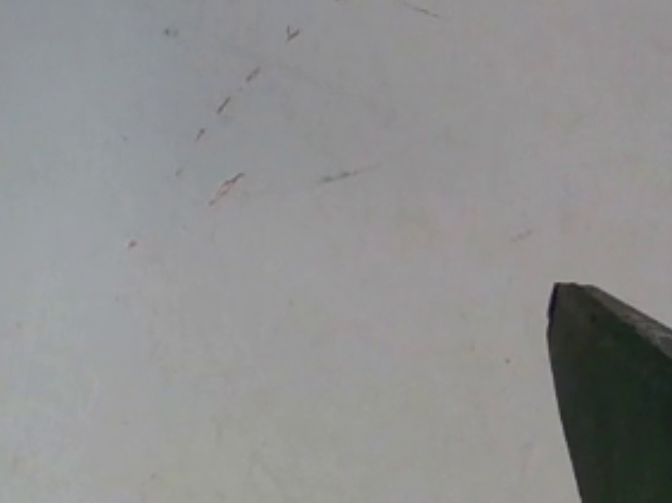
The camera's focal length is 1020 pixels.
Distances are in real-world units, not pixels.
What is the distance between the spot at (411,198) and the spot at (428,399), measured point to point? Roughly is fine. Looks like 53 mm.
Estimate the distance that separates the spot at (635,316) and the spot at (293,376). Roughly is fine. Roughly 135 mm in a straight line.
Who is nearer to the camera, the spot at (112,195) or the spot at (428,399)? It looks like the spot at (112,195) is nearer.
110 mm: is the spot at (293,376) farther than that from the camera? (yes/no) Yes
Less than 100 mm between the lens and the spot at (601,91)? (yes/no) No
which one closer to camera, the spot at (635,316) or the spot at (411,198)? The spot at (635,316) is nearer.
